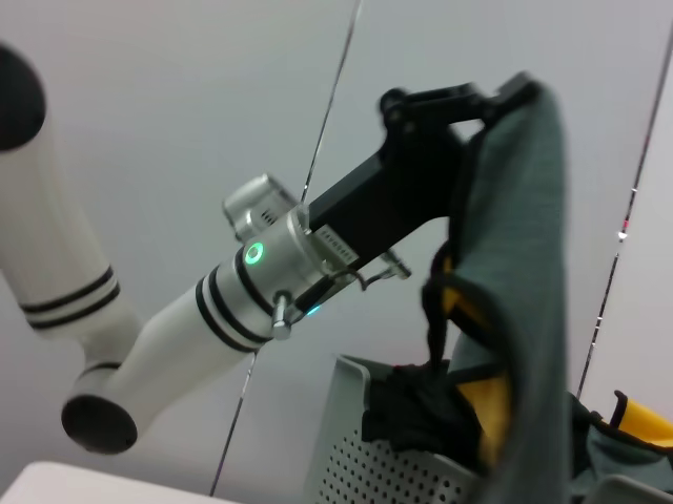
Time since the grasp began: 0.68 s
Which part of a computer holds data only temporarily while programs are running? RAM (main memory)
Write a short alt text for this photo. A white robot arm with a black gripper holds up a piece of grey-green, black and yellow fabric near a perforated grey container.
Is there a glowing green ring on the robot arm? Yes, a green ring is lit up on the arm.
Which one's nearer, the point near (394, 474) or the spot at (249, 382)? The point near (394, 474)
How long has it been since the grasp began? It has been 0.68 seconds since the grasp began.
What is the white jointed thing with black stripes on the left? A robot arm
